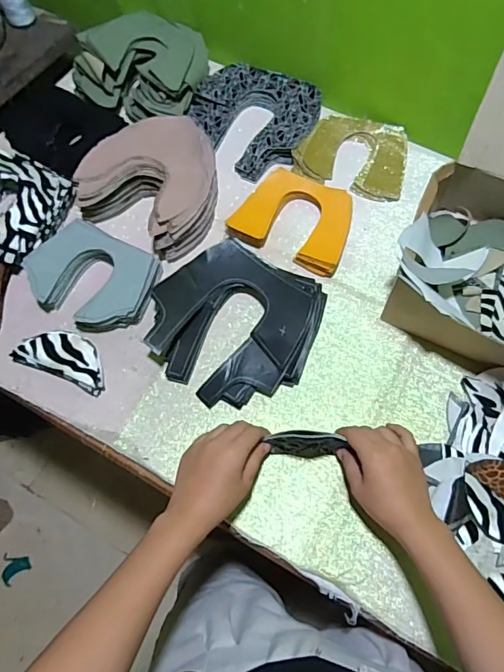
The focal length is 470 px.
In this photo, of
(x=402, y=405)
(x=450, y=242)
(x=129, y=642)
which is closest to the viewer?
(x=129, y=642)

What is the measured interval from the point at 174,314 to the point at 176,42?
0.44 m

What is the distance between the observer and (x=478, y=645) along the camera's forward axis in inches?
13.47

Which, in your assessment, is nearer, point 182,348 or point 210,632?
point 210,632

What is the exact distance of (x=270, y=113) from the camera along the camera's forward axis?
0.71 m

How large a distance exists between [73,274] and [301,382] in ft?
1.06

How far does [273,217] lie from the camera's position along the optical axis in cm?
63.9

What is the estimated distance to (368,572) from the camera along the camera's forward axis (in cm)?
48.5

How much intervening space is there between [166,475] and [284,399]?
0.511ft

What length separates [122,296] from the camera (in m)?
0.60

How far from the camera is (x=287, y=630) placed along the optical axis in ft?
1.53

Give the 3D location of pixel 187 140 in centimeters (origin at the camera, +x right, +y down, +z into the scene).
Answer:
(-8.5, -27.0, 64.8)

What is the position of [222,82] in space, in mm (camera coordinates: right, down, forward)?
(-43, -394, 722)

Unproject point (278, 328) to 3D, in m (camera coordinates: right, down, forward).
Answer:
(0.035, -0.010, 0.565)

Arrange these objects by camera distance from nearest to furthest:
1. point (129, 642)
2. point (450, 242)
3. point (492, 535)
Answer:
point (129, 642) → point (492, 535) → point (450, 242)

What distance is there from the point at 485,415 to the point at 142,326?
1.405ft

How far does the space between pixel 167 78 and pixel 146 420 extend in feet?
1.59

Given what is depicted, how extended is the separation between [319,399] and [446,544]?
21.1 centimetres

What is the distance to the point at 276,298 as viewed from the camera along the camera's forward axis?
0.58 m

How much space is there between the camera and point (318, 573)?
1.600 feet

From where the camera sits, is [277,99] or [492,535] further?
[277,99]

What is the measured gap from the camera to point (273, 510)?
516mm

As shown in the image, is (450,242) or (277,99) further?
(277,99)
